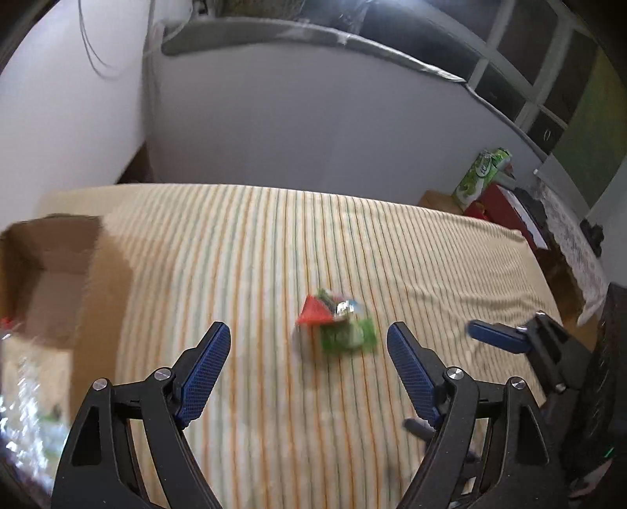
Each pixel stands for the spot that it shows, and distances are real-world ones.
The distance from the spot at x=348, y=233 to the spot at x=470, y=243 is 7.3 in.
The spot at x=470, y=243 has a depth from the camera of 10.7 in.
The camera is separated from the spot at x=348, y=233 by 8.9 in.
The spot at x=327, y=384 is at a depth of 5.7 in.
